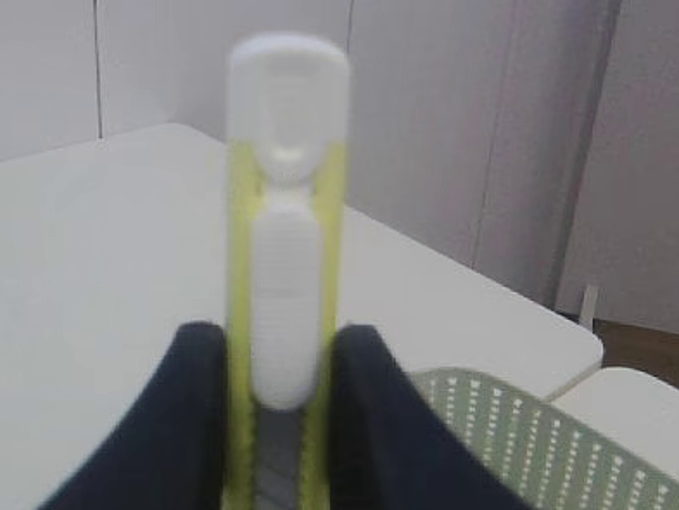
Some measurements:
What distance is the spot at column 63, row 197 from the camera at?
842 mm

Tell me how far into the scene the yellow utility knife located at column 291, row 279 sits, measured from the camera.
104 mm

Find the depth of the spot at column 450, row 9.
1330 mm

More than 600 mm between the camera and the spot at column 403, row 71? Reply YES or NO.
YES

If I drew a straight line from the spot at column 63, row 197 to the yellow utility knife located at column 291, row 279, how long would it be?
790 mm

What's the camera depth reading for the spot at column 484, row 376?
485 mm

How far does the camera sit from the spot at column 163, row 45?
988 mm

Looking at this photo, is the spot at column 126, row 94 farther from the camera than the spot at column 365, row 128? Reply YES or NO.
NO

